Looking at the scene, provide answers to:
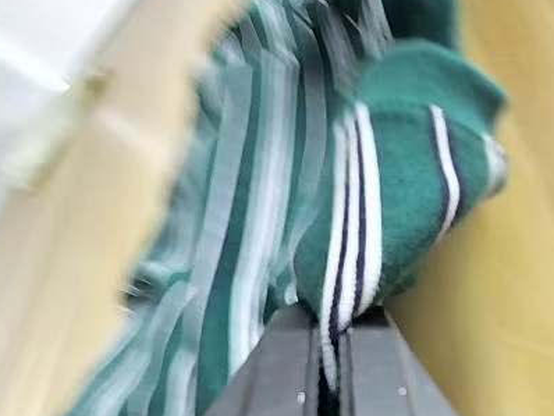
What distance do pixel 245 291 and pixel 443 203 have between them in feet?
0.318

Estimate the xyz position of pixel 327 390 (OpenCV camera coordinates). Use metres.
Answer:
(0.009, 0.031, 0.069)

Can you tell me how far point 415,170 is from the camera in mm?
87

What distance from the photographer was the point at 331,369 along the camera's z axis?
2.78 inches

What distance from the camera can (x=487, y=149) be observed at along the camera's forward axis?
0.311 ft

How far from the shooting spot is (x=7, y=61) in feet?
2.920

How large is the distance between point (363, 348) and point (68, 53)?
100.3cm

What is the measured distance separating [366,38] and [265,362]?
0.483ft

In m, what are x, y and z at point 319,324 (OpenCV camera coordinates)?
(0.008, 0.022, 0.075)

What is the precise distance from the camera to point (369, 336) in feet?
0.228

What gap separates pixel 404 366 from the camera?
0.208 feet

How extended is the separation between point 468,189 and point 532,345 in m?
0.051

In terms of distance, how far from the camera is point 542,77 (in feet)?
0.469

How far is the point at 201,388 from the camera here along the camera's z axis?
146 mm

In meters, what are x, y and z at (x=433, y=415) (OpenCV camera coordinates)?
(0.023, 0.030, 0.056)

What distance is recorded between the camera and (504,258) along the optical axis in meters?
0.120

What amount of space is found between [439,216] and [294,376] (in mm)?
43
